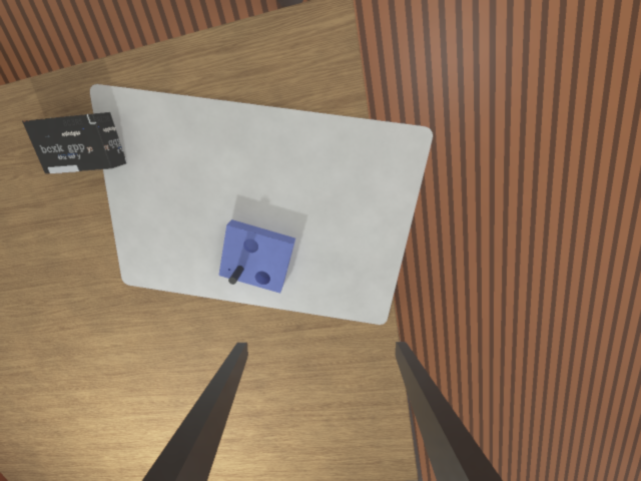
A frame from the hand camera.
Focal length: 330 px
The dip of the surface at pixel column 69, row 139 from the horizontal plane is 0 deg.
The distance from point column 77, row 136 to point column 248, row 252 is 30.6 cm.
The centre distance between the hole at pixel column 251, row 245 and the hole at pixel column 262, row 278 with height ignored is 6.4 cm.
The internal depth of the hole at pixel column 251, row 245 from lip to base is 1.0 cm.
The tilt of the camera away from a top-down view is 26 deg.
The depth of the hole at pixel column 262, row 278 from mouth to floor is 2.3 cm.
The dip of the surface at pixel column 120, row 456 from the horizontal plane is 0 deg.
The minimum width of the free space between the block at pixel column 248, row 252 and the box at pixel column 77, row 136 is 19.0 cm.
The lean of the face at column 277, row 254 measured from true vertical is 90 deg.
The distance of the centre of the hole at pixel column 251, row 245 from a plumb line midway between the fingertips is 20.8 cm.
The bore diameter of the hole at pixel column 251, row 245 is 2.6 cm.
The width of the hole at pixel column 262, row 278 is 2.8 cm.
